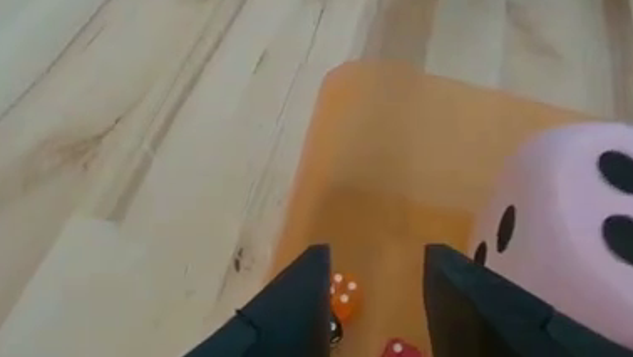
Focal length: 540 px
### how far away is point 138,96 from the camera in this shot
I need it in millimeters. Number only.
272

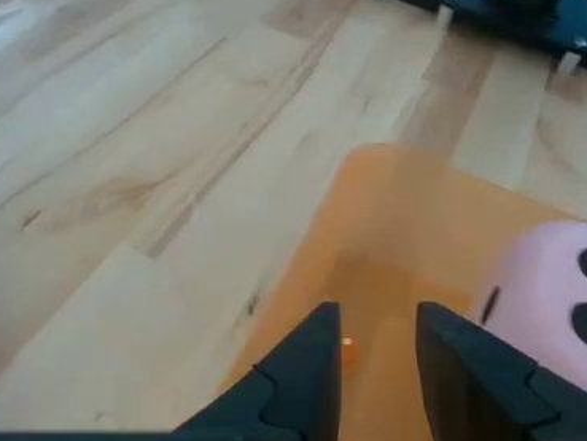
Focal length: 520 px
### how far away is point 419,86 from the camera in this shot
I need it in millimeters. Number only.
366

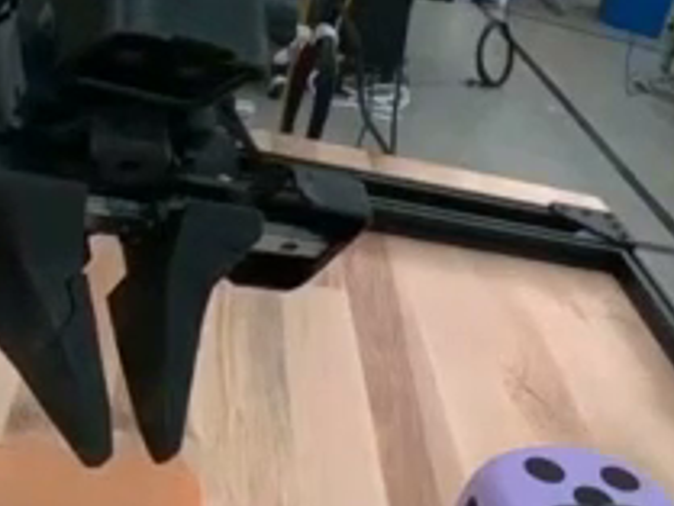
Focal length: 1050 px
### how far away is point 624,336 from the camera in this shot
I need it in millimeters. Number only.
723

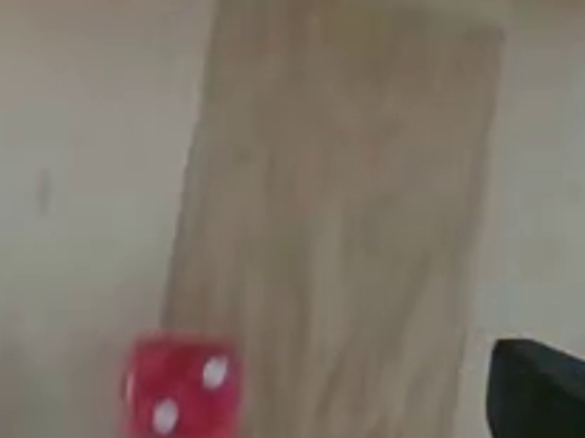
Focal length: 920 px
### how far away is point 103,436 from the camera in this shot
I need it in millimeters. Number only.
123

